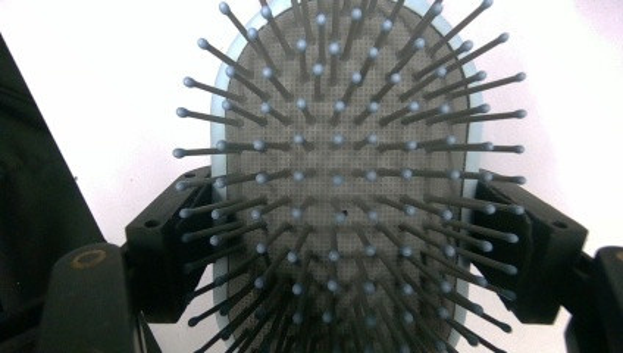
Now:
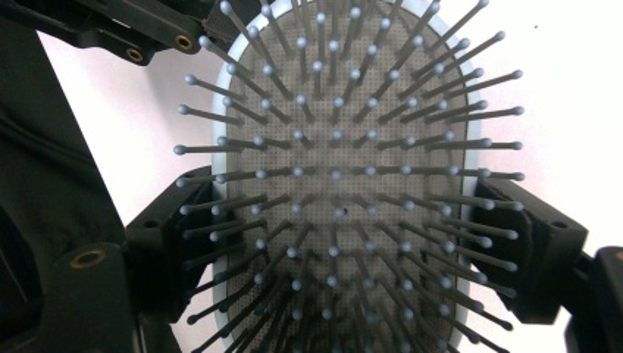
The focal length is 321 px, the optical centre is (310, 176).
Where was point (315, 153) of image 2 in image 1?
moved
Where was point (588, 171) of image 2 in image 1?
[526, 34]
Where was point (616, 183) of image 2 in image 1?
[555, 45]
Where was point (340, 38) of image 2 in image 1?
moved
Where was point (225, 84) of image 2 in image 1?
moved
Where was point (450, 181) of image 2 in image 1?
moved
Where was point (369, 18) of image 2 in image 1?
moved
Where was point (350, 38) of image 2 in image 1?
moved
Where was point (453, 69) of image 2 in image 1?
moved
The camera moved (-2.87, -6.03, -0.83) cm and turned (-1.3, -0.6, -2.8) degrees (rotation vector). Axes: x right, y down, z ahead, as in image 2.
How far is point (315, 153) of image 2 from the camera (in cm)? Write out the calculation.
Same point in image 1: it moved, so can't triangulate
Depth by eye ≈ 8.0 cm
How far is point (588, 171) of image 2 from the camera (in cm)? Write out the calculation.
Same point in image 1: (526, 34)
Lens distortion: small
Corrected for the turn = (526, 34) rotated by (1.3, 0.6, 2.8) degrees = (540, 35)
Disparity in y = 35 − 171 = -136 px
Pixels from centre = 35 − 176 = -141 px
Depth = (focal length × move down − pixels from centre × move ahead) ÷ disparity = (321 × (-6.03) − (-141) × (-0.83)) ÷ (-136) = (-1935.63 − 117.03) ÷ (-136) = -2052.66 ÷ (-136) = 15.1 cm
